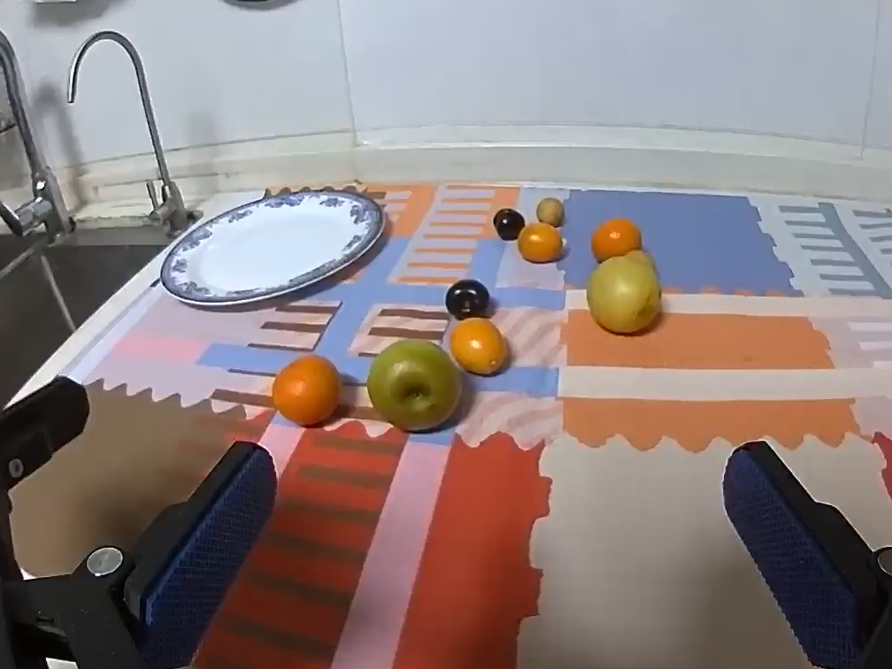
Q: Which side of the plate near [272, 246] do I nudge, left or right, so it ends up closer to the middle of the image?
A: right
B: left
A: B
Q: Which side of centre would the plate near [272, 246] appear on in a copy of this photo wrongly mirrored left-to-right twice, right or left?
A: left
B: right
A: A
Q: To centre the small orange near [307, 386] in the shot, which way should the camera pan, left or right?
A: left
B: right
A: A
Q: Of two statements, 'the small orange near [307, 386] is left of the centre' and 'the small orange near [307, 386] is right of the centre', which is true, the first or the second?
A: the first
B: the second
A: A
